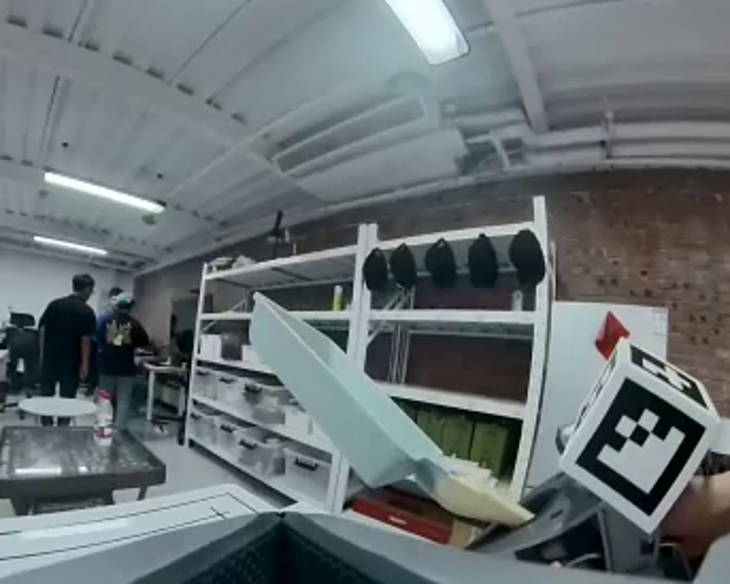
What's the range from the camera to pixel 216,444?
243 cm
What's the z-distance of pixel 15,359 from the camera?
237 cm
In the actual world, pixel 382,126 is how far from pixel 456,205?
80 cm
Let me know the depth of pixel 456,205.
256 cm
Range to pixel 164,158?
279 cm
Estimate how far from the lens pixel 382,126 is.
236 cm
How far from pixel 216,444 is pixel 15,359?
295 cm
